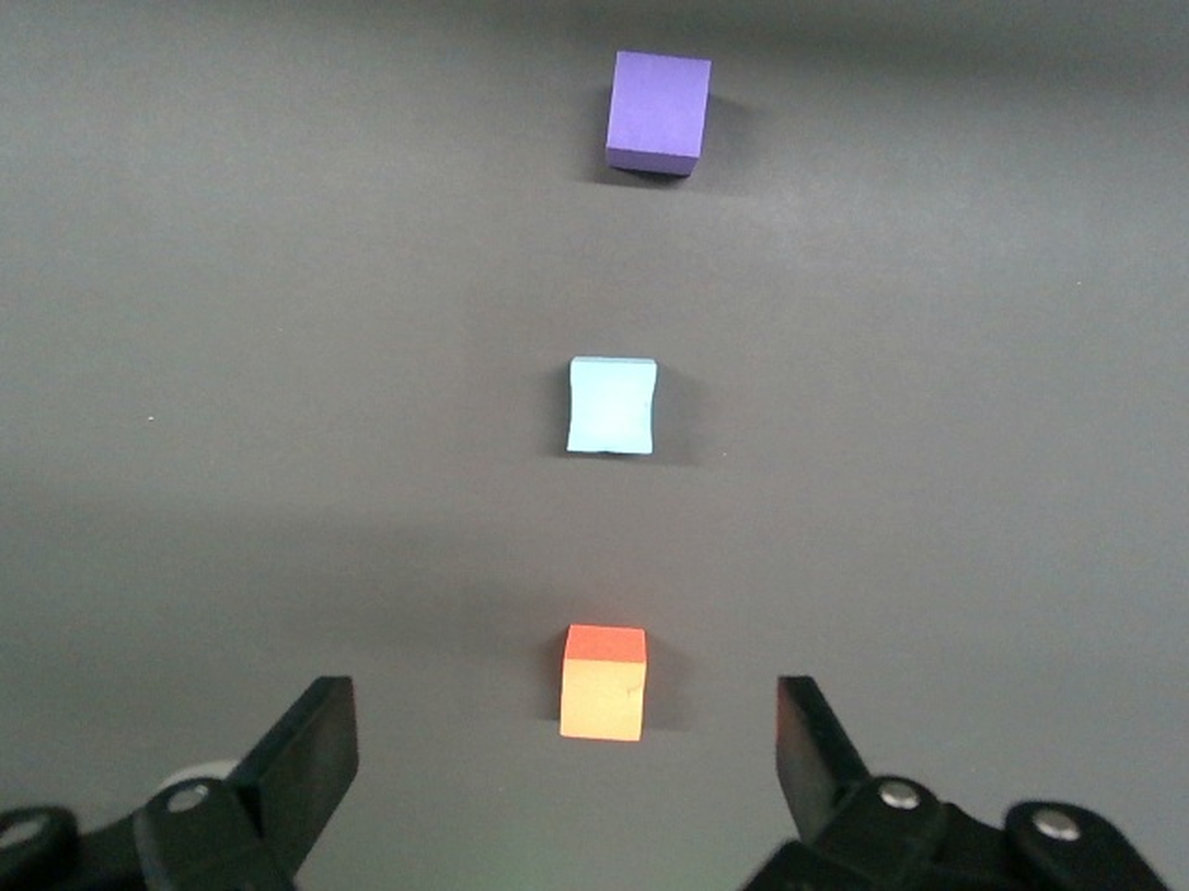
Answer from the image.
Query: Does the width of the orange block at (x=604, y=669) fall short of 83 mm?
Result: Yes.
Query: How must the orange block at (x=604, y=669) translate in the camera frame (left/right, up/down, forward/back) to arrive where the purple block at (x=658, y=93) is? Use mm.
Result: Right by 34 mm, then up by 393 mm, then back by 69 mm.
